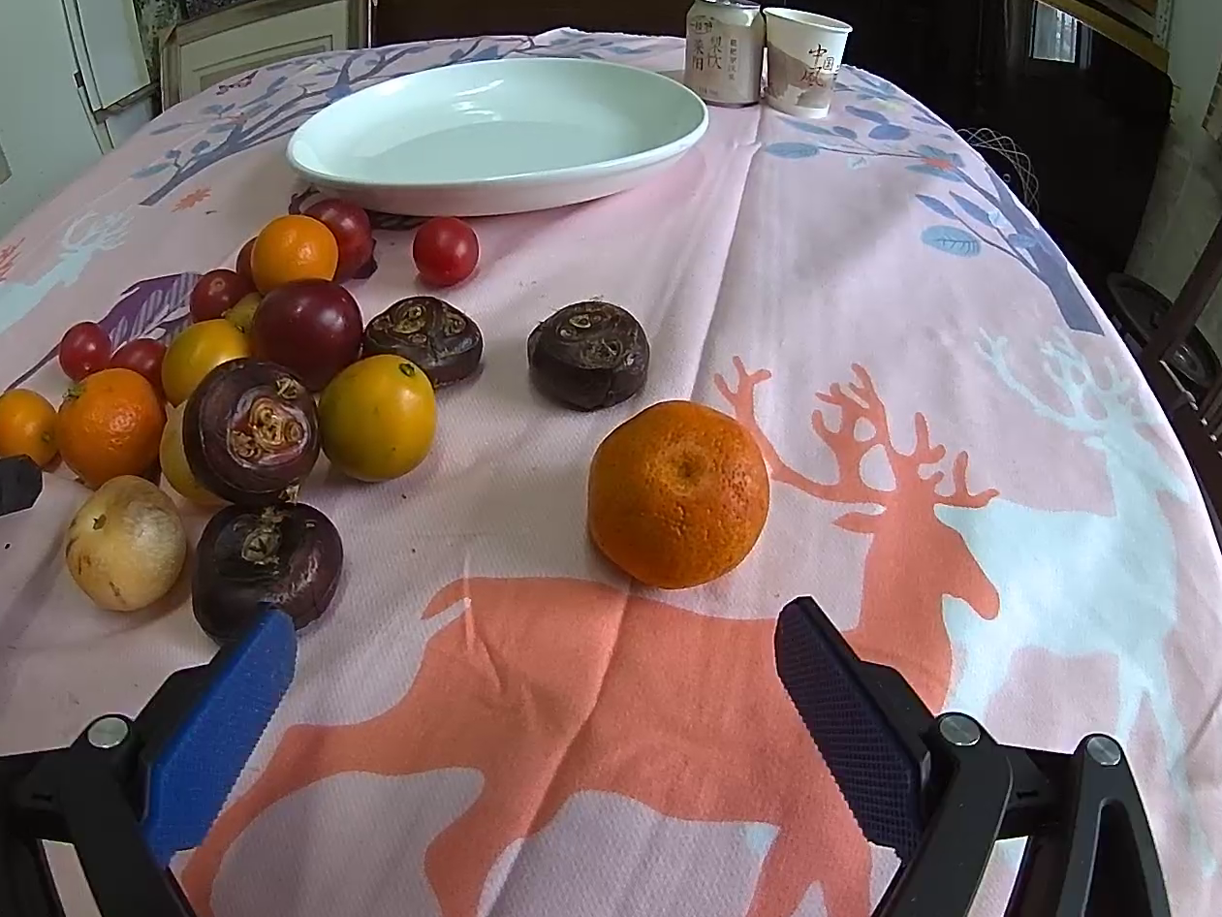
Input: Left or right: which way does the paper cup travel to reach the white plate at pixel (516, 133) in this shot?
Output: Left
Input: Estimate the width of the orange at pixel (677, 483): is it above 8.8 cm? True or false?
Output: False
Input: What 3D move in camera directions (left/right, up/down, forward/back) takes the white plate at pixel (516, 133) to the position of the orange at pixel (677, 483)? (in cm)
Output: Right by 4.7 cm, down by 21.4 cm, back by 23.2 cm
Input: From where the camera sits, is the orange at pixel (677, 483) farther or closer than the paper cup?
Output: Closer
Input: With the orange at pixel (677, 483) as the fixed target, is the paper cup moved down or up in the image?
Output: Down
